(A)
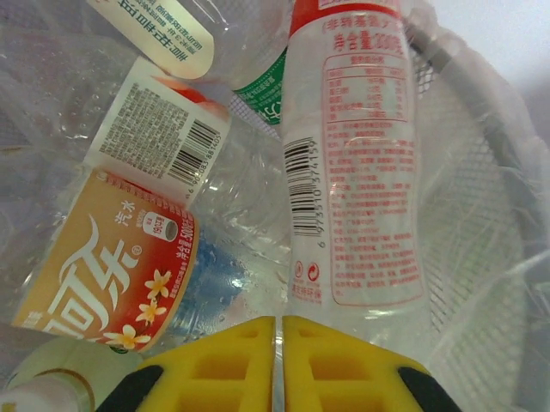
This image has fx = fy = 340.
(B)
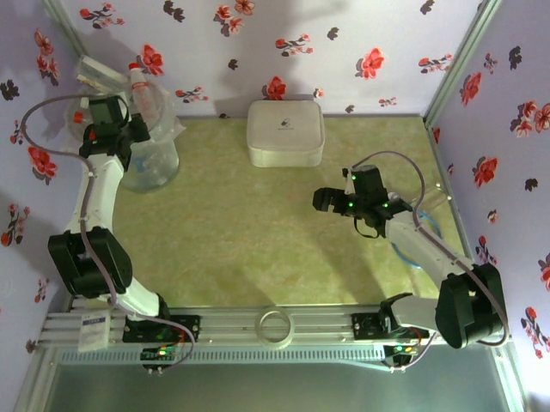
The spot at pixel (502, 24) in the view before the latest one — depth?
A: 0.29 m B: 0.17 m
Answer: A: 0.29 m
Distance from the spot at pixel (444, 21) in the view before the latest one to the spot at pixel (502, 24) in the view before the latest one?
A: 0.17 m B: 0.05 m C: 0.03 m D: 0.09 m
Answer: B: 0.05 m
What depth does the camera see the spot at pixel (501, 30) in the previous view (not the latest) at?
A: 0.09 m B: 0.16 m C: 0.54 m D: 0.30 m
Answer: D: 0.30 m
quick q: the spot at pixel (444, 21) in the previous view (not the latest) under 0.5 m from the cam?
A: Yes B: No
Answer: A: Yes
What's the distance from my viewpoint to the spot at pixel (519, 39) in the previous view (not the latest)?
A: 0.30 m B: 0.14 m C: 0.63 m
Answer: A: 0.30 m
